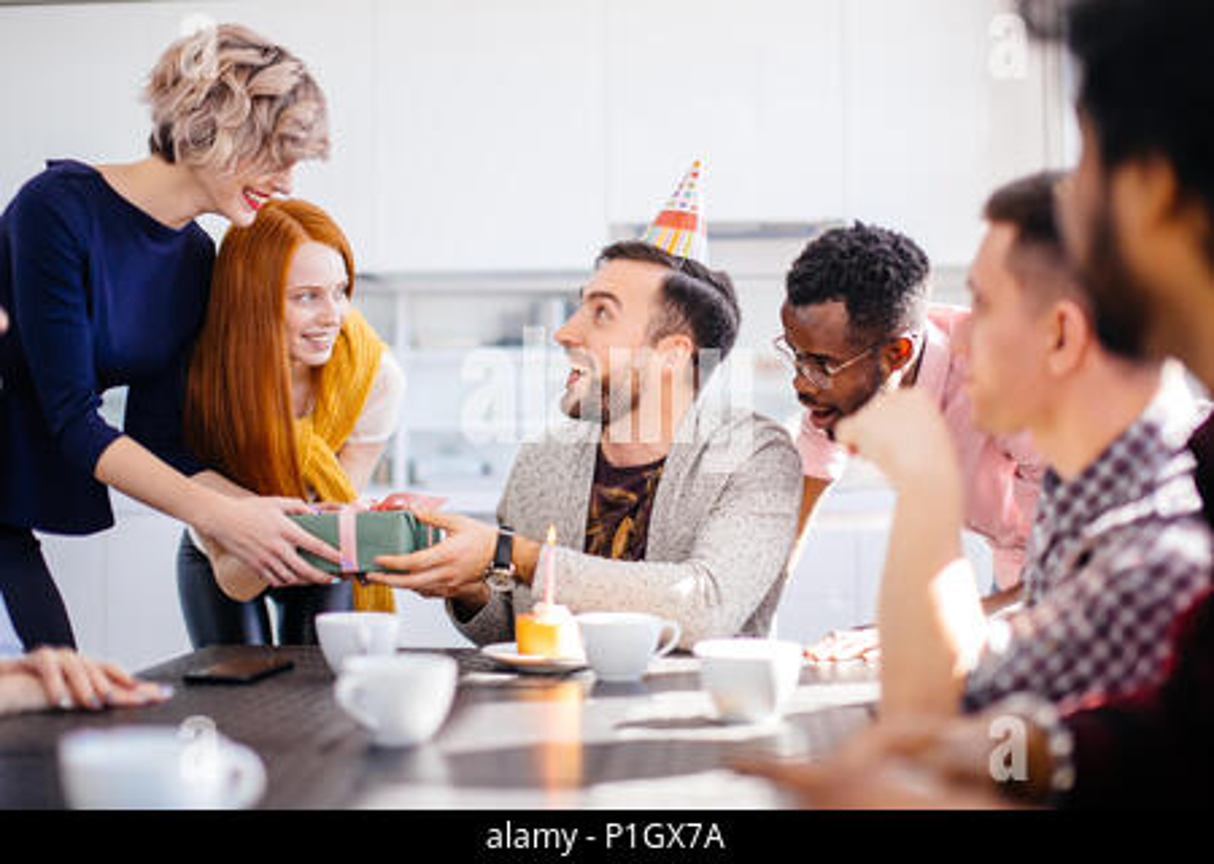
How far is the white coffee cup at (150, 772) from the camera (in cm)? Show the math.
Edge pixels: (59, 767), (265, 767)
Real span ≈ 11.6 cm
Apparent span = 265 - 59 = 206 px
Focal length ≈ 1090 px
Distance = focal length * real span / apparent span = 1090 * 11.6 / 206 = 61.4 cm
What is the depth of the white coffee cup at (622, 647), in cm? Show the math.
Edge pixels: (580, 638), (680, 638)
Real span ≈ 9.9 cm
Apparent span = 680 - 580 = 100 px
Distance = focal length * real span / apparent span = 1090 * 9.9 / 100 = 107.9 cm
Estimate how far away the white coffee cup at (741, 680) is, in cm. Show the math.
Edge pixels: (699, 678), (799, 678)
Real span ≈ 8.3 cm
Apparent span = 799 - 699 = 100 px
Distance = focal length * real span / apparent span = 1090 * 8.3 / 100 = 90.5 cm
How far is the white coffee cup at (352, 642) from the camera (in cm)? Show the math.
Edge pixels: (317, 640), (399, 640)
Real span ≈ 8.2 cm
Apparent span = 399 - 317 = 82 px
Distance = focal length * real span / apparent span = 1090 * 8.2 / 82 = 109.0 cm
